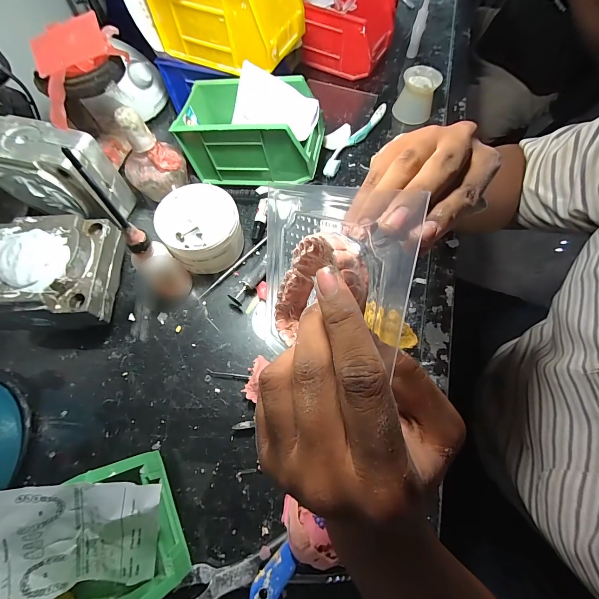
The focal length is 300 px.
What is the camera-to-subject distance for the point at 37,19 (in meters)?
0.47

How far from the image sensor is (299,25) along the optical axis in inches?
15.23

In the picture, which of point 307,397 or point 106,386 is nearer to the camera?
point 307,397

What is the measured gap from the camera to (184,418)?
1.032 feet

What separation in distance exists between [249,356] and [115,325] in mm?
165

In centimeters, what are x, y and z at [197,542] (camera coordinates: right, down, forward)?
(-9.2, 21.9, 27.2)

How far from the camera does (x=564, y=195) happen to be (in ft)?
1.06

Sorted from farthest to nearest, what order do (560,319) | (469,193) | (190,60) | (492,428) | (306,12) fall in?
(306,12) > (190,60) > (492,428) > (560,319) > (469,193)

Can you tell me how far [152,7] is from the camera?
1.220 ft

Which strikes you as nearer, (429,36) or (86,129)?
(86,129)

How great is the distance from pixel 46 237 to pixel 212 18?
1.017ft

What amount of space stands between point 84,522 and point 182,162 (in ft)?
1.26

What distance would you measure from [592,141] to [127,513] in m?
0.53

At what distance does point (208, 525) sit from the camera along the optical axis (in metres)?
0.28

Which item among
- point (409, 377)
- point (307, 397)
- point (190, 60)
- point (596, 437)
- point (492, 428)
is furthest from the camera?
point (190, 60)

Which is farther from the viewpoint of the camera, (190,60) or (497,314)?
(497,314)

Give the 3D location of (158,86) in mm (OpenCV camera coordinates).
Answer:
(-220, -331, 470)

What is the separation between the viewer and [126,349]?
344mm

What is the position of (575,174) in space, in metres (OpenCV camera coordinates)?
(0.278, -0.126, 0.304)

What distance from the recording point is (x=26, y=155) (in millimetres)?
315

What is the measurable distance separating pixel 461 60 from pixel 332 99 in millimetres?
653

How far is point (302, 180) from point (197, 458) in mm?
345

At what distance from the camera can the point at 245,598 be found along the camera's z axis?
255 millimetres
